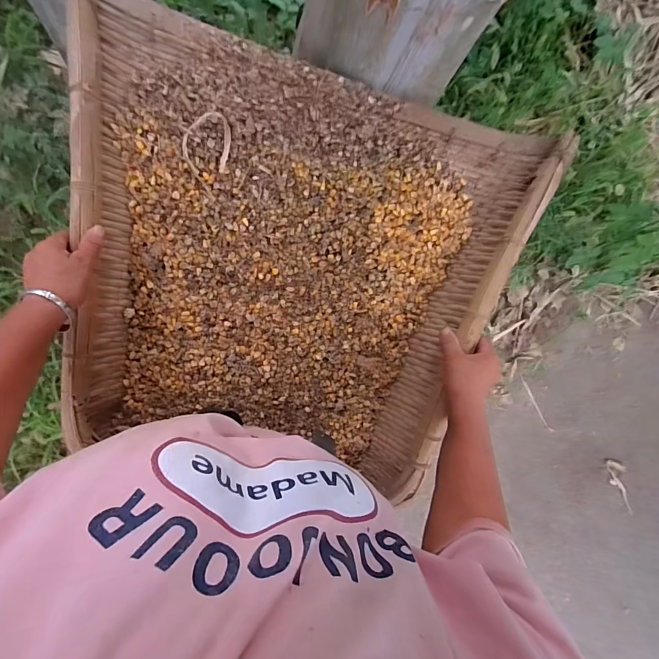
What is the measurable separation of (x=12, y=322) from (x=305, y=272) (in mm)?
340

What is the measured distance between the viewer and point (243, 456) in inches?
12.21

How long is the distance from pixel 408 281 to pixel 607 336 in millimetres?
1390

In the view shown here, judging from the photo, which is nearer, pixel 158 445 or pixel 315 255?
pixel 158 445

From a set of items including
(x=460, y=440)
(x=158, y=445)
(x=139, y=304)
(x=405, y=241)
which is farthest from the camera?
(x=405, y=241)

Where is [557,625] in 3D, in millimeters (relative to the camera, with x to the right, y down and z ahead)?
(174, 230, 298)

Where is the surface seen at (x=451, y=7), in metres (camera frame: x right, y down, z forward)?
(0.132, -0.358, 0.464)

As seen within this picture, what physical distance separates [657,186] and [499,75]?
787 millimetres

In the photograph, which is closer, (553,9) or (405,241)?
(405,241)

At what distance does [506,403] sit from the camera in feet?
4.708

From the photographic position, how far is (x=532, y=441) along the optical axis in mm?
1466

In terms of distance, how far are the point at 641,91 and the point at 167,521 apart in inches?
83.85

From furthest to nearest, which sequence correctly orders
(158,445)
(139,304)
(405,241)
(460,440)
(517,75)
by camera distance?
(517,75), (405,241), (139,304), (460,440), (158,445)

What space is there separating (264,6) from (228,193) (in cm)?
80.2

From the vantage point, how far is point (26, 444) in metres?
0.902

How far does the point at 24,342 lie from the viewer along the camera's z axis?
0.321 metres

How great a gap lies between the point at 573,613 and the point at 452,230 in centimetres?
166.8

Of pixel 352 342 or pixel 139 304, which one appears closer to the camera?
pixel 139 304

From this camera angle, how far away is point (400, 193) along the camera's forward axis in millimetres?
543

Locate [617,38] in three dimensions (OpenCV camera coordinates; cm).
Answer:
(100.4, -102.3, 152.8)

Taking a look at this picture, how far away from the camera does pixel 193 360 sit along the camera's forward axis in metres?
0.531

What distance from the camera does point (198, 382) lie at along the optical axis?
53.6 cm

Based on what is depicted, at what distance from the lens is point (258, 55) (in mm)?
481
